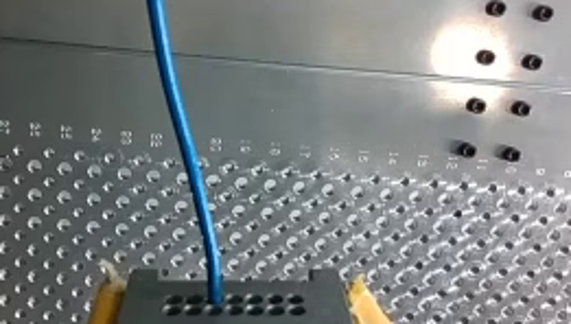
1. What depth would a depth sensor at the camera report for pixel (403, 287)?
0.477 m
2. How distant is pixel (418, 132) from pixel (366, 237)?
0.080 m
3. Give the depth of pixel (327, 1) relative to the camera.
0.425 m
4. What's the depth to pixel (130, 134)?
0.432 m
